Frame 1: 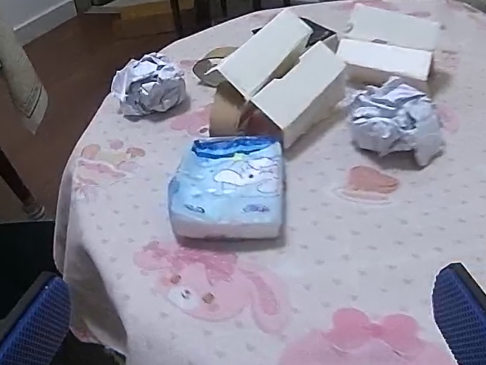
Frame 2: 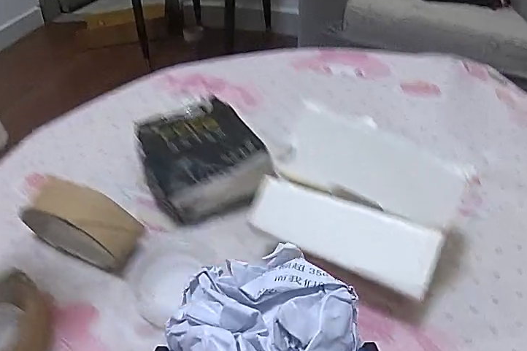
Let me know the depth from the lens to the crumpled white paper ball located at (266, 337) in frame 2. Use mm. 112 millimetres
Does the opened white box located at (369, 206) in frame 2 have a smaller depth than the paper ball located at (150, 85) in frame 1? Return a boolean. true
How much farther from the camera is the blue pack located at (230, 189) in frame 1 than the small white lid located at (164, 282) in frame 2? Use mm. 49 millimetres
